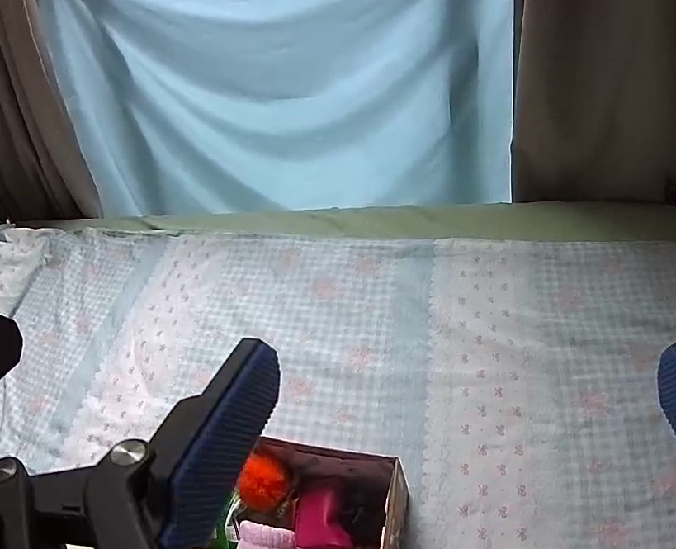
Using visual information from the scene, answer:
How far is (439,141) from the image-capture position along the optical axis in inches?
46.41

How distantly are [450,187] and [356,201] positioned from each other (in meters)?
0.25

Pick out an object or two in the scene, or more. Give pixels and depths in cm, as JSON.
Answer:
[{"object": "box", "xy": [394, 532], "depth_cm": 50.6}]

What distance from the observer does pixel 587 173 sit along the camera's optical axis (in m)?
0.91

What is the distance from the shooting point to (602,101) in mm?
783

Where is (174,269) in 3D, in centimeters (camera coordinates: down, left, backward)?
(-0.3, 35.1, -104.5)

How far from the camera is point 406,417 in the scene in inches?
27.47

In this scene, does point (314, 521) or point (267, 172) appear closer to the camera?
point (314, 521)

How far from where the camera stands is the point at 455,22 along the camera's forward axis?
966 mm

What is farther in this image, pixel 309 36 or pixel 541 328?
pixel 309 36

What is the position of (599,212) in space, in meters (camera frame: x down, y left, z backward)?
(-0.118, -0.518, -0.910)

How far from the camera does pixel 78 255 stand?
1.14 metres

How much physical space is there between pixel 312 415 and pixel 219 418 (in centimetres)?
65.9

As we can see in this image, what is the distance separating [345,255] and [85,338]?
568 mm

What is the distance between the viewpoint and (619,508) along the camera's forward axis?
0.51 meters

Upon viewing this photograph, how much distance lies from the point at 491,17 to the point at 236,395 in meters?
1.06

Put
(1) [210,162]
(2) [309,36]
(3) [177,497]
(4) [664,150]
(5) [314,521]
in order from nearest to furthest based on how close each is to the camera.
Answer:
(3) [177,497] < (5) [314,521] < (4) [664,150] < (2) [309,36] < (1) [210,162]

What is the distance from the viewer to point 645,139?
0.79m
